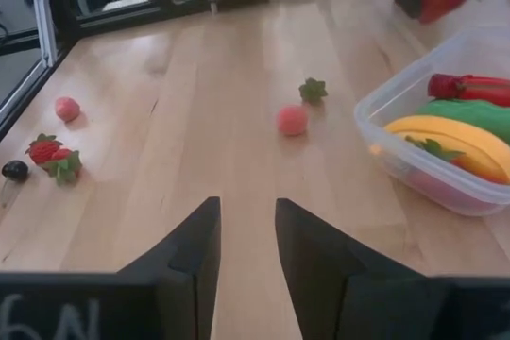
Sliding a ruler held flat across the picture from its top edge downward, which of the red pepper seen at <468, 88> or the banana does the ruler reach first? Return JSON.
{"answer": "the red pepper"}
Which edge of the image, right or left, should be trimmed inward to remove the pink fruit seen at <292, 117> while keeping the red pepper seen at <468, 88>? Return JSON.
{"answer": "left"}
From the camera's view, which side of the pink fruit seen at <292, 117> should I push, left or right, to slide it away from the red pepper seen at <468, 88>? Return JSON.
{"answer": "right"}
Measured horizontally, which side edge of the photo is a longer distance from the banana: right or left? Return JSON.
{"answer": "left"}
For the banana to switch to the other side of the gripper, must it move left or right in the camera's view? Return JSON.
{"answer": "left"}
